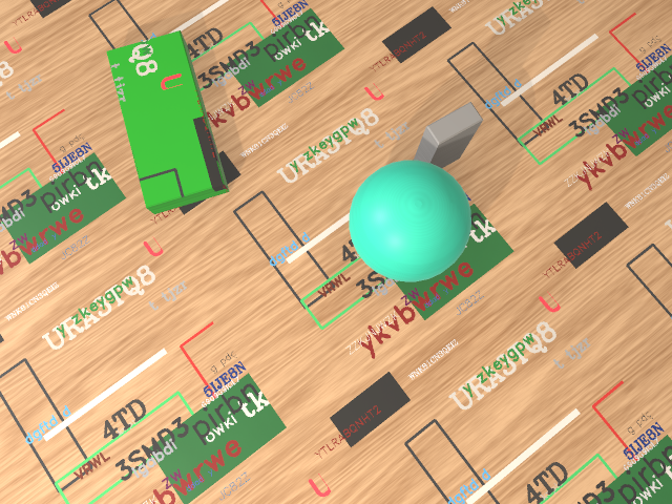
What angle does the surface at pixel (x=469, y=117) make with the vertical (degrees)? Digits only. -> 90
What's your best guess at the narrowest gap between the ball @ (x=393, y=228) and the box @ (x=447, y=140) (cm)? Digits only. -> 0.5
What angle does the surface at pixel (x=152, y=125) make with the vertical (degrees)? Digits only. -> 90
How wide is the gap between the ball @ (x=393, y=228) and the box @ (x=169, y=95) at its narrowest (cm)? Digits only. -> 8.3
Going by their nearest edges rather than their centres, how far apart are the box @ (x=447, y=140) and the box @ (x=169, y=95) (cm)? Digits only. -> 12.3
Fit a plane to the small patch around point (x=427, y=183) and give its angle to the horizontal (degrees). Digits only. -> 23
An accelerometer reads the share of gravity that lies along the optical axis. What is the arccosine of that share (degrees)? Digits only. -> 11
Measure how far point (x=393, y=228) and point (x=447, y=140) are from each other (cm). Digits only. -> 6.2
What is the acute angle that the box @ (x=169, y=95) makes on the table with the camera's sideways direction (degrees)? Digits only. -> 72
